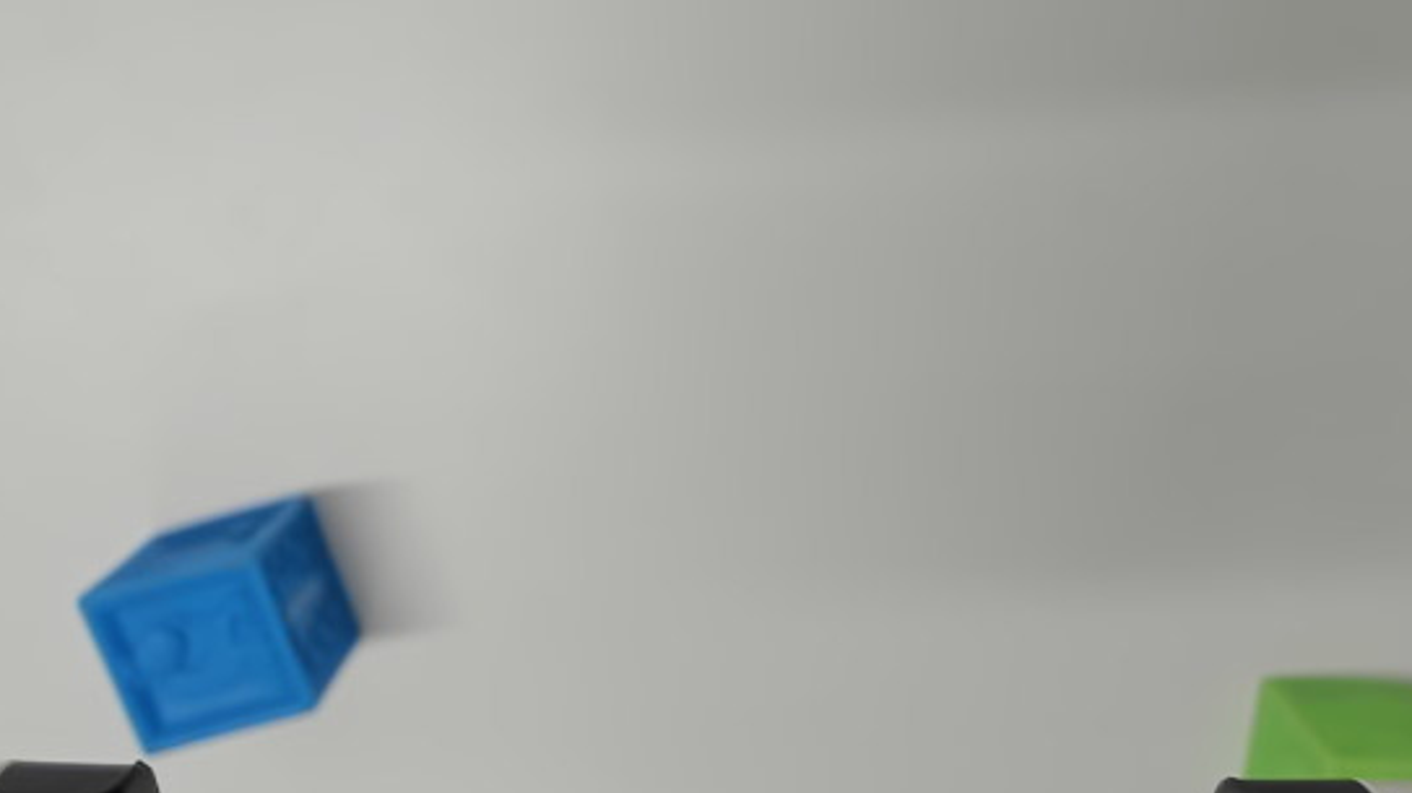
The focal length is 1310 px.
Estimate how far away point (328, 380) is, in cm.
41.5
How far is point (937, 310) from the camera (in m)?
0.404
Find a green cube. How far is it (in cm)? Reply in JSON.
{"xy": [1369, 744], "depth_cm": 39.1}
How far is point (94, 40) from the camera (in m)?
0.385
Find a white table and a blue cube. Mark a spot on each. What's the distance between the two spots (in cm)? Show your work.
White table: pixel (849, 352), depth ≈ 40.8 cm
Blue cube: pixel (224, 625), depth ≈ 38.7 cm
Offset in the image plane ≈ 20.2 cm
Depth offset = 40.8 - 38.7 = 2.1 cm
Distance = sqrt(offset in the image plane^2 + depth offset^2) = sqrt(20.2^2 + 2.1^2) = 20.3 cm
